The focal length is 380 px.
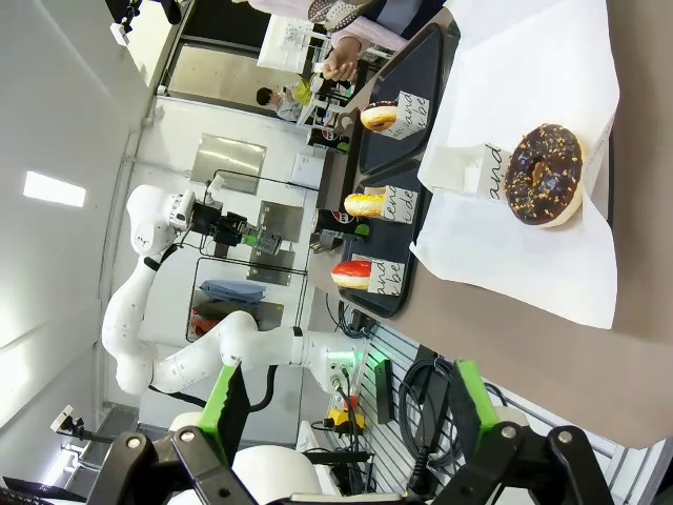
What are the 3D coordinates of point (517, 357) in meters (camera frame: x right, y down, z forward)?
(0.164, 0.081, 0.304)

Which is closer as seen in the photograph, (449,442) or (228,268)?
(449,442)

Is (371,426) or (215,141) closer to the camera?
(371,426)

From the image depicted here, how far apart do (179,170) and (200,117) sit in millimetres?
328

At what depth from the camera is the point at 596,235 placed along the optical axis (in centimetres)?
23.0

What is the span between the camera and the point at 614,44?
0.720 ft

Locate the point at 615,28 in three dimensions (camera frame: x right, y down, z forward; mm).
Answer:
(245, -203, 215)

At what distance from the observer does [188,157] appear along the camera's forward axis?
6.358ft

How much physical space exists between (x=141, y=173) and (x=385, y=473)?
191.8 centimetres

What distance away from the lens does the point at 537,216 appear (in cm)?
26.3

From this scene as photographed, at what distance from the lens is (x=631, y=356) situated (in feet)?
0.655

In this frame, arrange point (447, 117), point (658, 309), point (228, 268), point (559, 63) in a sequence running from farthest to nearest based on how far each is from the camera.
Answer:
point (228, 268) → point (447, 117) → point (559, 63) → point (658, 309)

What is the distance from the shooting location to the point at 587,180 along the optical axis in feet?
0.756

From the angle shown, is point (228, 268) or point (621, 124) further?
point (228, 268)

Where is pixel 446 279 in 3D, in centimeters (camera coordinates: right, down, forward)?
(12.2, 1.6, 39.4)

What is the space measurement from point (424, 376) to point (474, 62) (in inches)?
18.22

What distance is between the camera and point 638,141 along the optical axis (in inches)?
8.15

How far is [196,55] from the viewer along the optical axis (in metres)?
2.098

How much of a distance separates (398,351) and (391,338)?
3.5cm

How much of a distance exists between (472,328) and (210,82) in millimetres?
2293

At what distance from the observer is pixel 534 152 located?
27.1cm

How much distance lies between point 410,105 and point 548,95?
8.94 inches

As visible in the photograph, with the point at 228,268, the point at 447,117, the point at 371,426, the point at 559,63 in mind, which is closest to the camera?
the point at 559,63
